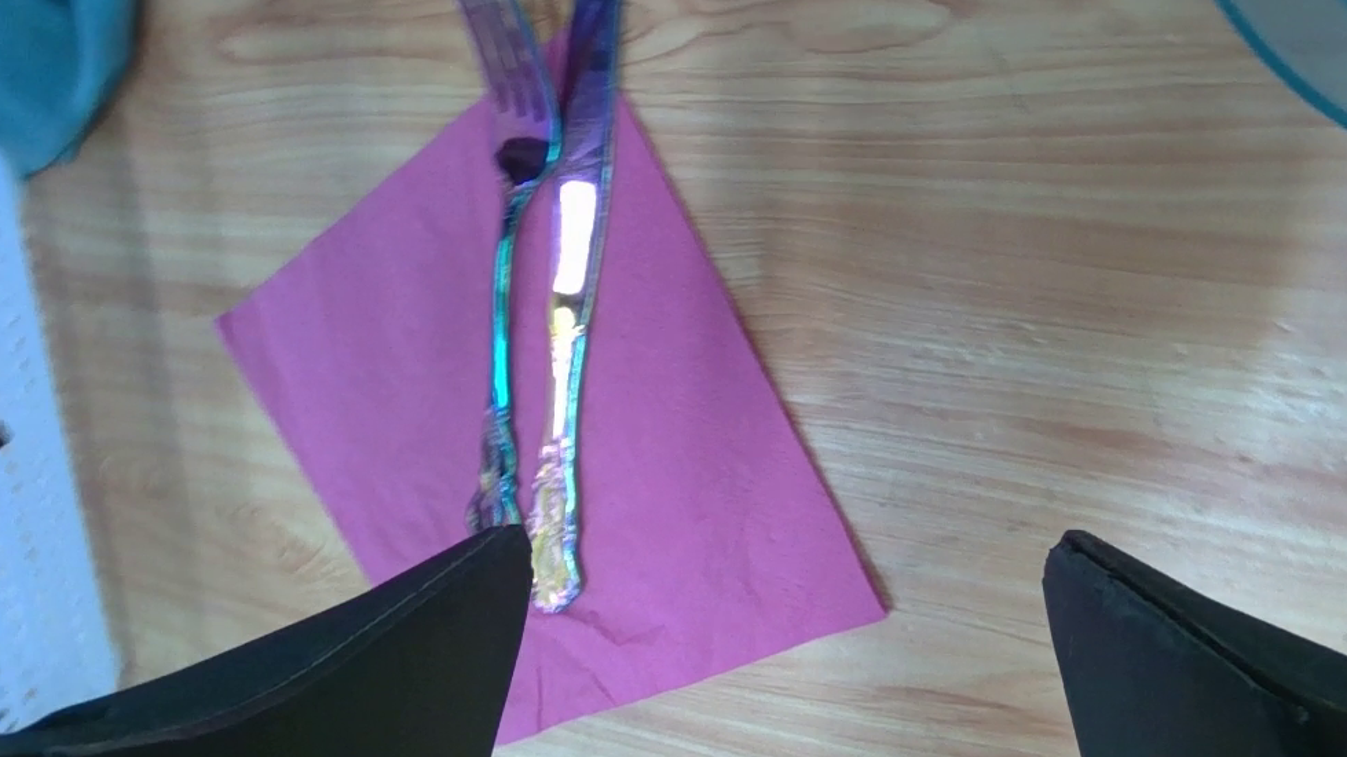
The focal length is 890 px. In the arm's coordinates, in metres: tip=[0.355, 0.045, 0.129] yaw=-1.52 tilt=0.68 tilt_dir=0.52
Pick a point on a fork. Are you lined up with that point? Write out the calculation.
Fork: pixel (505, 44)
Going straight down, the gripper lands at: (925, 394)
Error right in the image ≈ -0.131 m
Error up in the image ≈ 0.100 m
Image right, in the arm's axes = (cos(yaw), sin(yaw)) = (cos(-1.52), sin(-1.52)) = (0.051, -0.999)
Image up, in the arm's axes = (-sin(yaw), cos(yaw)) = (0.999, 0.051)
Move = error right × image right + error up × image up = -0.131 × (0.051, -0.999) + 0.100 × (0.999, 0.051) = (0.093, 0.136) m
Target = tip + move = (0.355, 0.045) + (0.093, 0.136) = (0.448, 0.181) m
Length of the move = √(0.093² + 0.136²) = 0.165 m
Lined up (within 0.02 m)? 0.165 ≥ 0.02, so no
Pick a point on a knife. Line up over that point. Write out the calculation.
Knife: pixel (592, 51)
Going straight down, the gripper lands at: (925, 394)
Error right in the image ≈ -0.100 m
Error up in the image ≈ 0.095 m
Image right, in the arm's axes = (cos(yaw), sin(yaw)) = (cos(-1.52), sin(-1.52)) = (0.051, -0.999)
Image up, in the arm's axes = (-sin(yaw), cos(yaw)) = (0.999, 0.051)
Move = error right × image right + error up × image up = -0.100 × (0.051, -0.999) + 0.095 × (0.999, 0.051) = (0.090, 0.105) m
Target = tip + move = (0.355, 0.045) + (0.090, 0.105) = (0.445, 0.150) m
Length of the move = √(0.090² + 0.105²) = 0.138 m
Already lined up (within 0.02 m)? 0.138 ≥ 0.02, so no
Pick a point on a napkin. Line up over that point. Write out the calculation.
Napkin: pixel (720, 558)
Going straight down, the gripper lands at: (925, 394)
Error right in the image ≈ -0.067 m
Error up in the image ≈ -0.061 m
Image right, in the arm's axes = (cos(yaw), sin(yaw)) = (cos(-1.52), sin(-1.52)) = (0.051, -0.999)
Image up, in the arm's axes = (-sin(yaw), cos(yaw)) = (0.999, 0.051)
Move = error right × image right + error up × image up = -0.067 × (0.051, -0.999) + (-0.061) × (0.999, 0.051) = (-0.064, 0.064) m
Target = tip + move = (0.355, 0.045) + (-0.064, 0.064) = (0.291, 0.109) m
Length of the move = √((-0.064)² + 0.064²) = 0.091 m
Already lined up (within 0.02 m)? 0.091 ≥ 0.02, so no
